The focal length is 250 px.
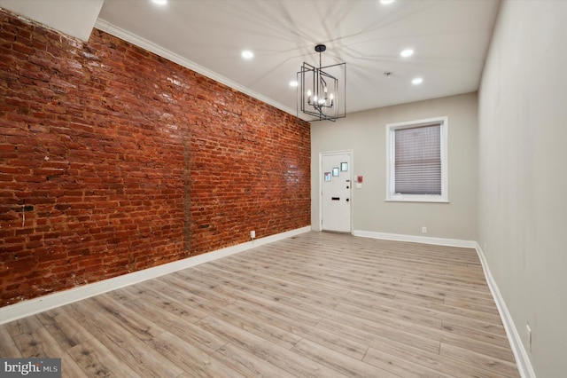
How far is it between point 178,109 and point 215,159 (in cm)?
99

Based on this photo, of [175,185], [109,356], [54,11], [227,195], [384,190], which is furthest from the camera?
[384,190]

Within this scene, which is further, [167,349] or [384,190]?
[384,190]

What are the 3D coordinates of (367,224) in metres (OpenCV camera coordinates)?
(2.08, 0.89, 6.16)

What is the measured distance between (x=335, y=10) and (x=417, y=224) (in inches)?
183

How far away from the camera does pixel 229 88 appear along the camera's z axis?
4.62 meters

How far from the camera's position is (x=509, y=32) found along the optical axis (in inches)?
84.4

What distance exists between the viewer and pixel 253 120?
5188 millimetres

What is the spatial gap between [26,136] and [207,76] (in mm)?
2571

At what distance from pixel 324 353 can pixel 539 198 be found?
170 centimetres

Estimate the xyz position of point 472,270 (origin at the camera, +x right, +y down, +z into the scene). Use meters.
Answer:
(2.80, 1.20, 3.67)

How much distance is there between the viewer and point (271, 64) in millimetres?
3955

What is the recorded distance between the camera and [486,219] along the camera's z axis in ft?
11.6

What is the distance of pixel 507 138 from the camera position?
220cm

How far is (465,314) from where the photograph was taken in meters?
2.42

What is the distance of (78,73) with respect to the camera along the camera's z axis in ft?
9.05

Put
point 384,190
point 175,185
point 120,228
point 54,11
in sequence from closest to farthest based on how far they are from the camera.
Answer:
point 54,11 → point 120,228 → point 175,185 → point 384,190

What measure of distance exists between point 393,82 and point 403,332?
4.12m

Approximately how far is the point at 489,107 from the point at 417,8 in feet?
5.43

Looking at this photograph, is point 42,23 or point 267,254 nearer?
point 42,23

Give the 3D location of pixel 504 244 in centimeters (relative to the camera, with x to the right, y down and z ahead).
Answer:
(206, 52, 232)

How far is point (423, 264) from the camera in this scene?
395cm

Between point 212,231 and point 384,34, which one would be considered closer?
point 384,34
